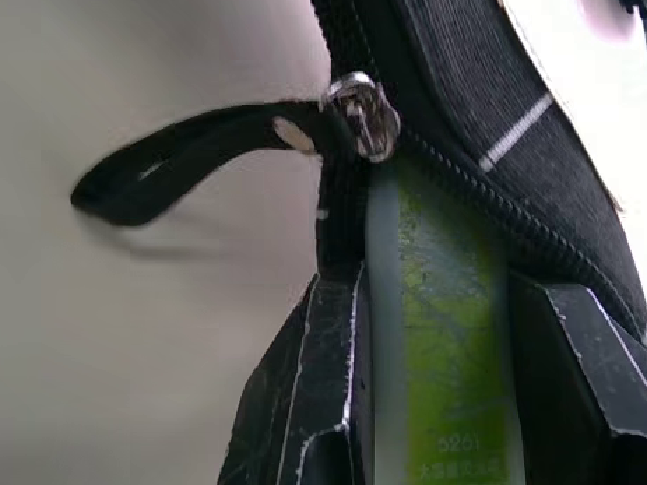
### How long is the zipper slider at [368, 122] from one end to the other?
1.4 centimeters

